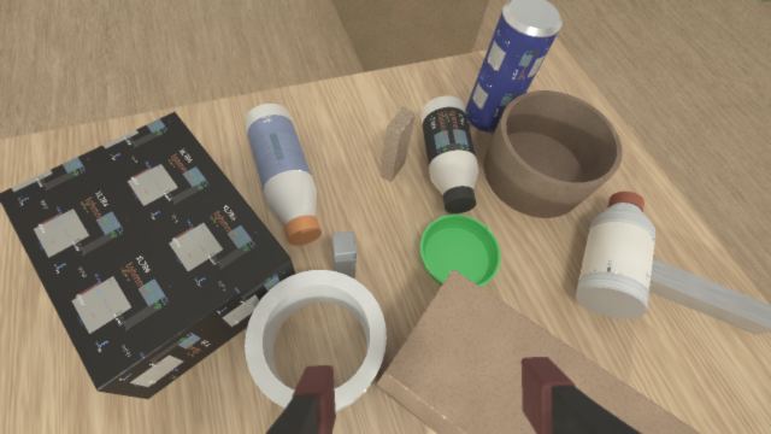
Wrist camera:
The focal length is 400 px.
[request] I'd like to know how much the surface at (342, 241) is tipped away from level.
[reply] 0 degrees.
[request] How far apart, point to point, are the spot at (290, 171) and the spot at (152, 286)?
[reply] 14.1cm.
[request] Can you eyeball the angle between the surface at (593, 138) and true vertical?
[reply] 2 degrees.
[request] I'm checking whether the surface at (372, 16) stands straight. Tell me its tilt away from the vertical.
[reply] 0 degrees.
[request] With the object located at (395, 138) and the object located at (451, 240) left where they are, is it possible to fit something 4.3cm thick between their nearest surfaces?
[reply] Yes.
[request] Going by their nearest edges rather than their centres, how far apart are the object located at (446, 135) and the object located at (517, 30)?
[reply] 1.2cm.
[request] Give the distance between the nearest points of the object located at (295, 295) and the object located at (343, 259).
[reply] 0.9cm.
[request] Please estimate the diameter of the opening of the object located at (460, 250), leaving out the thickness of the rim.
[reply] 6.9cm.
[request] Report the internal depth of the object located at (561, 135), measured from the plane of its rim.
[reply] 5.5cm.
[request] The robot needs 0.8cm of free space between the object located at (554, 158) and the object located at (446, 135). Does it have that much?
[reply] Yes.
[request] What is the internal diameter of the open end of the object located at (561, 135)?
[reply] 10.7cm.
